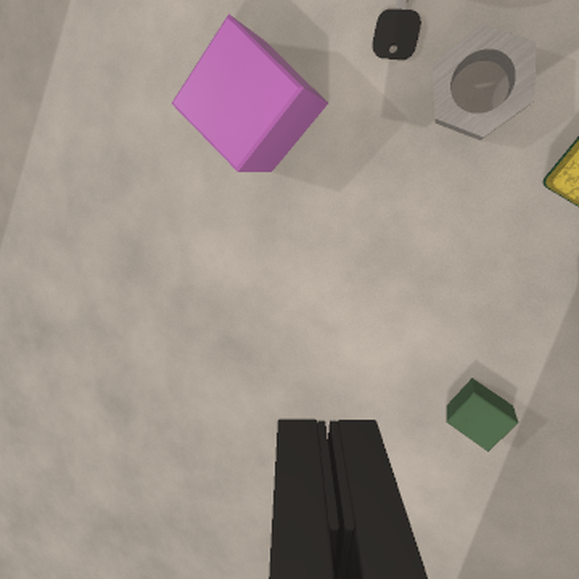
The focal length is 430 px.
<question>find the forward offset of the nut from the fingertips along the tool axis
(in cm) A rough figure will do. Number only.</question>
<answer>14</answer>
<question>How would you describe where the key is, relative to the fingers, on all three gripper axes (cm)? A rough figure will do. Number only. Positive means left and down and forward.</question>
<answer>-5, -9, +17</answer>
<question>Gripper needs to go left or right to reach the surface at x=95, y=449?</question>
<answer>left</answer>
